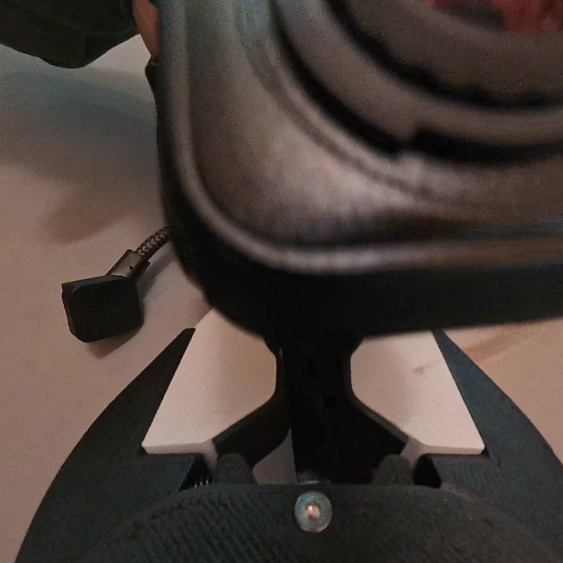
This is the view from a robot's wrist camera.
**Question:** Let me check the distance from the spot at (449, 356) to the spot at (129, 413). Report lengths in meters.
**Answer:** 0.078 meters

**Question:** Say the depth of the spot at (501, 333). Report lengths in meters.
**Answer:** 0.173 meters

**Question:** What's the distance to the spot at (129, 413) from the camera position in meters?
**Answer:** 0.072 meters

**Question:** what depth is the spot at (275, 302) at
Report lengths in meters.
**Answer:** 0.035 meters

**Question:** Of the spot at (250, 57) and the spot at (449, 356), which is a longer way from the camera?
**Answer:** The spot at (449, 356)

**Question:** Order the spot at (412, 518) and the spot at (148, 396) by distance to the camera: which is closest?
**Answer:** The spot at (412, 518)

